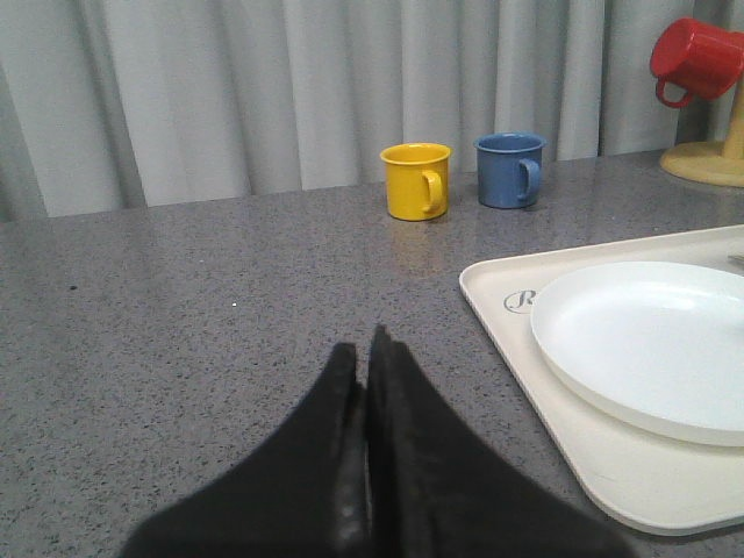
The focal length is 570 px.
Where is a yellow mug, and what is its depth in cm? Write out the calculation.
Location: (416, 169)
Edges: (386, 181), (446, 181)
Apparent size = 446 - 386 = 60 px
Real size ≈ 6.7 cm
Distance = focal length × real size / apparent size = 570 × 6.7 / 60 = 63.6 cm
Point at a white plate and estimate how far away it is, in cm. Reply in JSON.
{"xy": [642, 336], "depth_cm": 39.7}
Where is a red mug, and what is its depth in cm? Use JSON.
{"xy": [699, 57], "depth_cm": 61.0}
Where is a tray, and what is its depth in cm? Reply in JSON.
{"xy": [663, 485], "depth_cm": 28.5}
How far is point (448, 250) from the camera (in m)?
0.553
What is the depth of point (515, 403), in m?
0.348
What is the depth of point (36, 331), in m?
0.467
